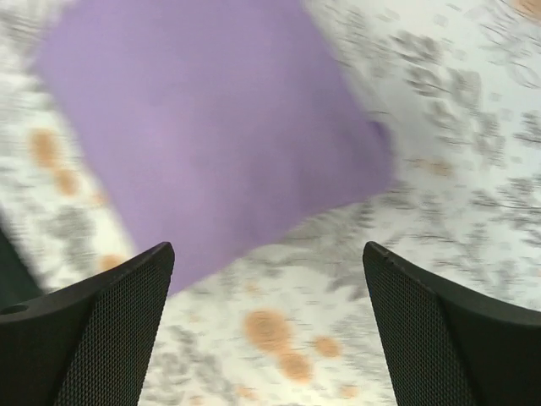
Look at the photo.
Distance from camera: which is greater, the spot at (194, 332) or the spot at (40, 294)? spot at (40, 294)
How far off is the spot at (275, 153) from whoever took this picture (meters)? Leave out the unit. 0.269
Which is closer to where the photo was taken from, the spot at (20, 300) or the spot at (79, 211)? spot at (79, 211)
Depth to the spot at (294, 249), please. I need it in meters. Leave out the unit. 0.281
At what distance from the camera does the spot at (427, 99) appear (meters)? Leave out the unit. 0.225
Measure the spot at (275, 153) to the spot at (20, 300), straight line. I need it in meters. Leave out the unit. 0.399
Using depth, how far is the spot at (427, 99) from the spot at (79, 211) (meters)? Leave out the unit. 0.348
